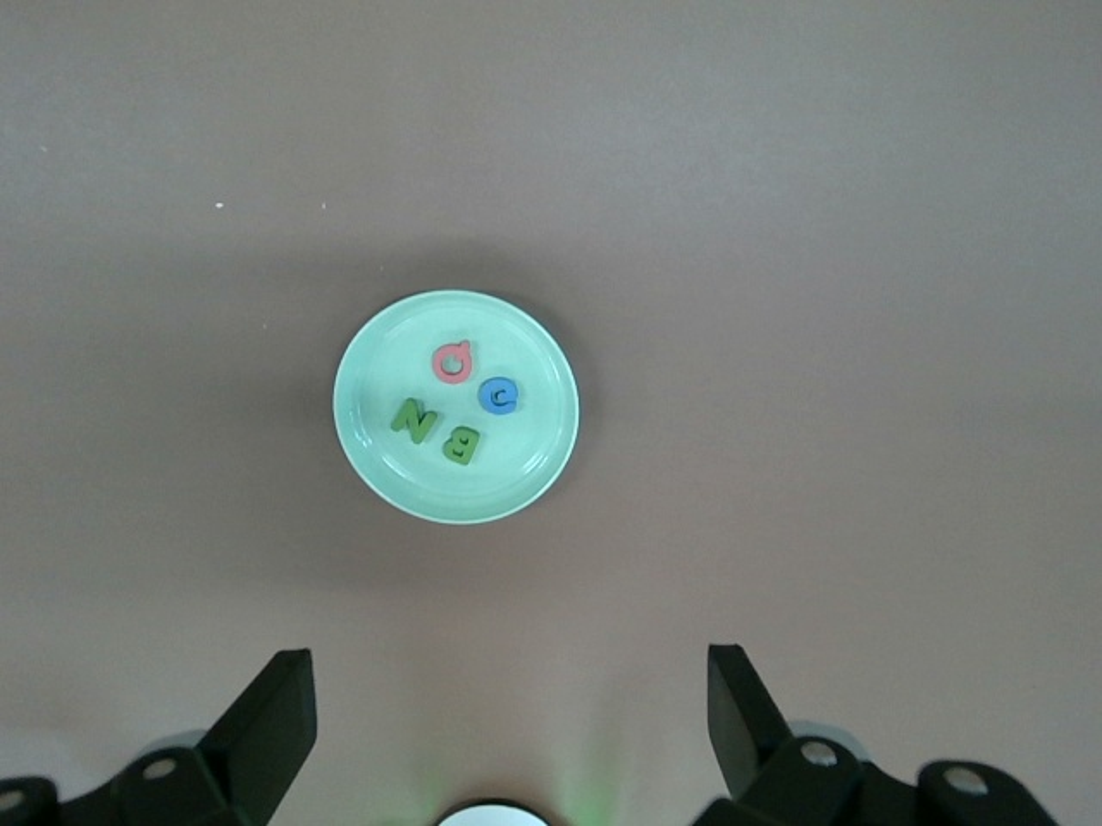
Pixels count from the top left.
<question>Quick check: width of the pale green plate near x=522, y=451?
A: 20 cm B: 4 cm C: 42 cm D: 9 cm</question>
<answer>A: 20 cm</answer>
